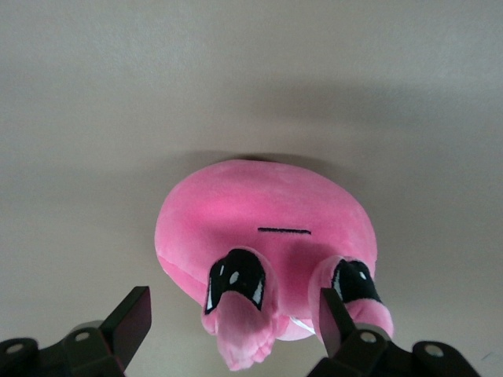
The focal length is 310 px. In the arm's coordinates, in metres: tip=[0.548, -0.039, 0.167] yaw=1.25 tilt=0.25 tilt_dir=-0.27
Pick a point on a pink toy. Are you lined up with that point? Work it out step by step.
Pink toy: pixel (255, 235)
Going straight down, the gripper lands at: (234, 306)
Gap right in the picture ≈ 0.012 m
Gap up in the picture ≈ 0.020 m
Picture right, in the arm's axes = (cos(yaw), sin(yaw)) = (cos(1.25), sin(1.25)) = (0.315, 0.949)
Picture up, in the arm's axes = (-sin(yaw), cos(yaw)) = (-0.949, 0.315)
Move = gap right × picture right + gap up × picture up = 0.012 × (0.315, 0.949) + 0.020 × (-0.949, 0.315) = (-0.015, 0.018) m
Goal = tip + move = (0.548, -0.039) + (-0.015, 0.018) = (0.533, -0.021) m
Length of the move = √((-0.015)² + 0.018²) = 0.023 m
Lined up (within 0.02 m)? 0.023 ≥ 0.02, so no
